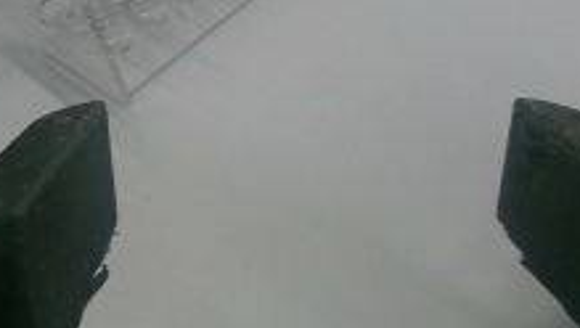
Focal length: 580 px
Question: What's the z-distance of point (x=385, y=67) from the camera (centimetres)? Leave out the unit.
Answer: 29.6

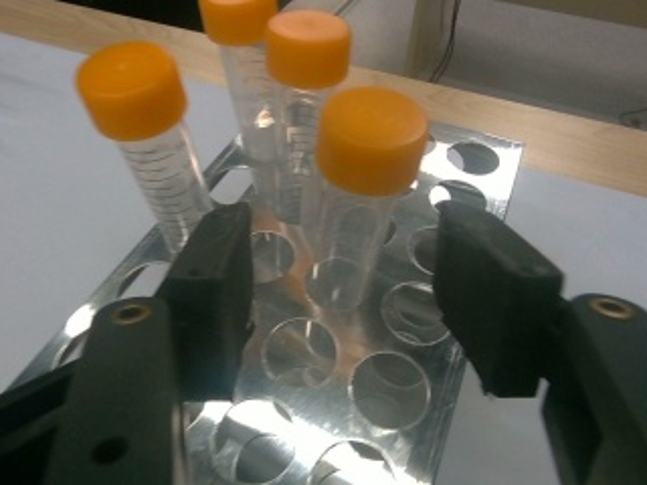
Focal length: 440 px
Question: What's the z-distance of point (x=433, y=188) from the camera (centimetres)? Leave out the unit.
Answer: 14.9

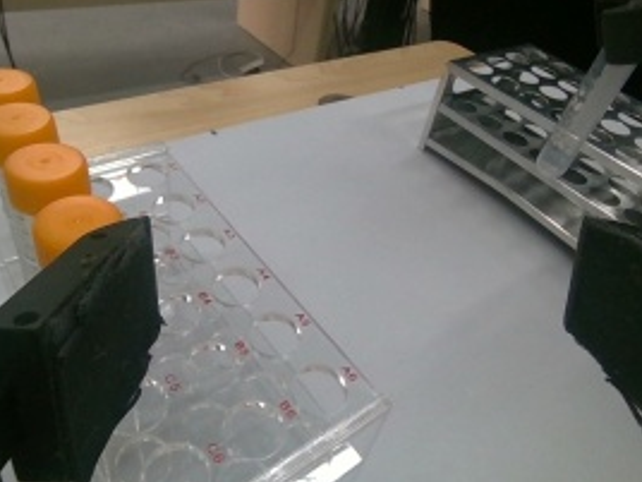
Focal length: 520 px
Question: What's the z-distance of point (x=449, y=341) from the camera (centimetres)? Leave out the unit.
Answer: 27.4

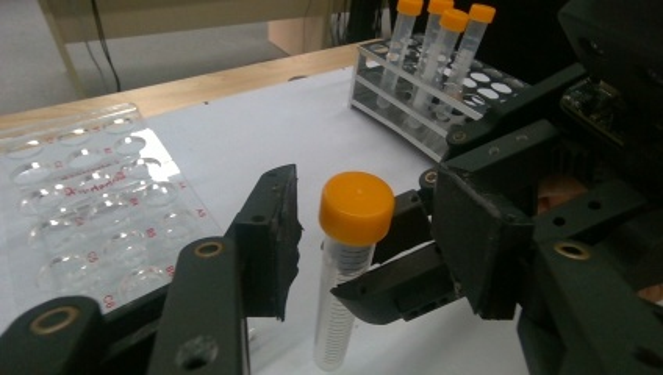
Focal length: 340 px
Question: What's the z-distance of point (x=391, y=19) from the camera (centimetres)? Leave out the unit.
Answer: 145.1

